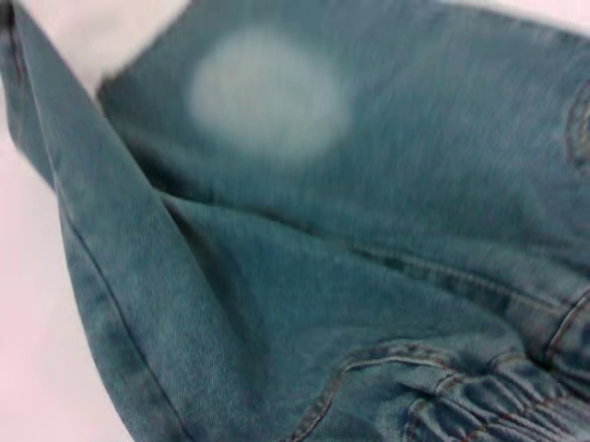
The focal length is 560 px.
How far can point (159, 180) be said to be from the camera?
386mm

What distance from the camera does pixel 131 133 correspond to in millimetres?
408

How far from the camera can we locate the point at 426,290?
1.043 feet
